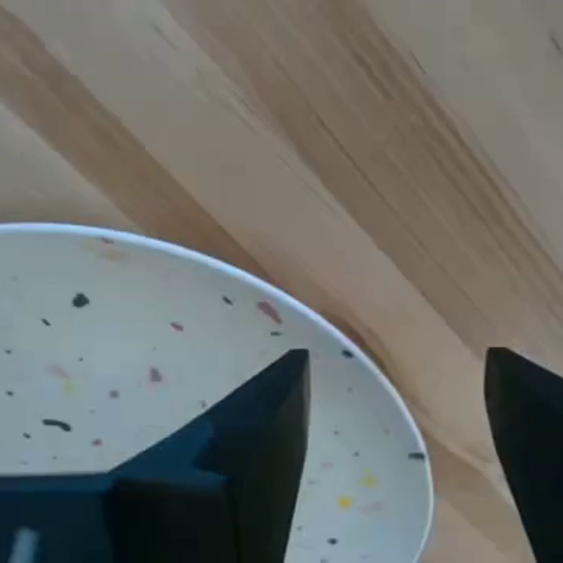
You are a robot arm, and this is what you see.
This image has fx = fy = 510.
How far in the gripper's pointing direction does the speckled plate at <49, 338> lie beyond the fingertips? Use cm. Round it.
Projected onto the approach axis, the distance from the fingertips to the speckled plate at <49, 338> comes to 2 cm.
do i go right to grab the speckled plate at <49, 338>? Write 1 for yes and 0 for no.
0
